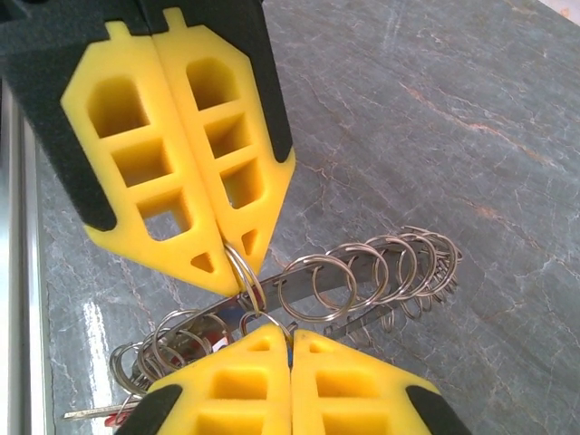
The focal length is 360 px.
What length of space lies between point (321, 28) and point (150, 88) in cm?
46.4

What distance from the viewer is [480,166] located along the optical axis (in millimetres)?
343

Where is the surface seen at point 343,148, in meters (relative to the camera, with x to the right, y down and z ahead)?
(0.049, -0.066, 0.351)

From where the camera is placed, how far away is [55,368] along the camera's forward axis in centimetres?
23.2

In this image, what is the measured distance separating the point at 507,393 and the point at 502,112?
29.4cm

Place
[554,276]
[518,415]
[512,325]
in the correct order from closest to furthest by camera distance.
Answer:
[518,415], [512,325], [554,276]

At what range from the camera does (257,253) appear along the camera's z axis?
0.303 feet

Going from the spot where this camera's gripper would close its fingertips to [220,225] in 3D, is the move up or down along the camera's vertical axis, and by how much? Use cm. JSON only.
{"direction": "up", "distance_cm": 3.3}

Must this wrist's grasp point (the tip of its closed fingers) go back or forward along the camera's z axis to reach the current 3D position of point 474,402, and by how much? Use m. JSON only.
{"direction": "forward", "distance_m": 0.136}

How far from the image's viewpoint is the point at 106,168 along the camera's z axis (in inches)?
2.71

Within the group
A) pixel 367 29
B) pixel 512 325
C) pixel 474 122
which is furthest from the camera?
pixel 367 29

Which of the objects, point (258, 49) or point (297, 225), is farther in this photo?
point (297, 225)

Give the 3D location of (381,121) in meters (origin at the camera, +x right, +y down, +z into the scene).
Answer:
(0.093, -0.098, 0.374)

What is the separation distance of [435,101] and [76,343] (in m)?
0.406

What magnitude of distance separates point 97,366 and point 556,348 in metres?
0.318

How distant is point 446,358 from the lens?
9.58 inches

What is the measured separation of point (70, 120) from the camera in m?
0.064

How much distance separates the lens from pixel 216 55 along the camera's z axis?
76 millimetres

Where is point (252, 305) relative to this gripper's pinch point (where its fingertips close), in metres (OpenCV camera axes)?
(-0.012, -0.009, 0.007)

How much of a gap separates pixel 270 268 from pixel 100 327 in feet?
0.418

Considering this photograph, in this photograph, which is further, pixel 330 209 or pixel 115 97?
pixel 330 209

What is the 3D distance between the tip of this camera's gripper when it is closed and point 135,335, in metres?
0.193

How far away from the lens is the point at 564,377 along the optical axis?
239 millimetres

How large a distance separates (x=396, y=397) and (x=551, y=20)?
647 mm

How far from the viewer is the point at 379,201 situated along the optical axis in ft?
1.037

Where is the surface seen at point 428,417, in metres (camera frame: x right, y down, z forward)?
(0.021, 0.032, 0.056)

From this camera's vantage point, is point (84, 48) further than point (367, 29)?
No
